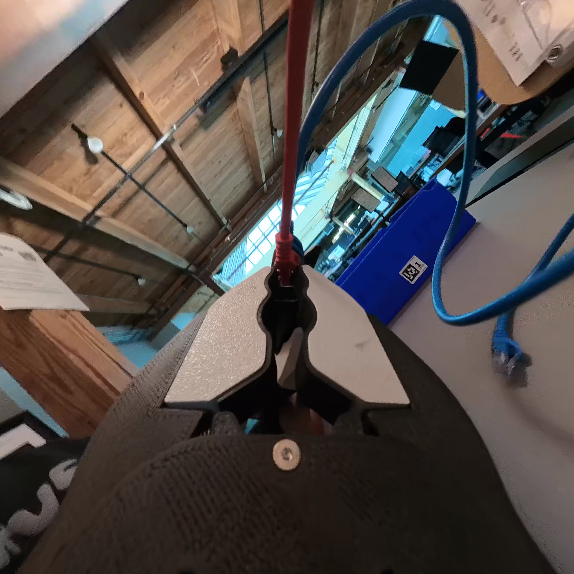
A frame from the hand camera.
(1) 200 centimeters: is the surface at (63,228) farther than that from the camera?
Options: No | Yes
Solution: Yes
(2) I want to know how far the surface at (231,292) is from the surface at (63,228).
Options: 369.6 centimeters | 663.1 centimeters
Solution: 369.6 centimeters
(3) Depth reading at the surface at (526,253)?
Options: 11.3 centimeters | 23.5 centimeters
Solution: 23.5 centimeters
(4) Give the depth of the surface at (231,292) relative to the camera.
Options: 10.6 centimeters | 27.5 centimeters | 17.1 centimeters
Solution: 10.6 centimeters
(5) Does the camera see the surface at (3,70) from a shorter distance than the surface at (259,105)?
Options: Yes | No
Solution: Yes
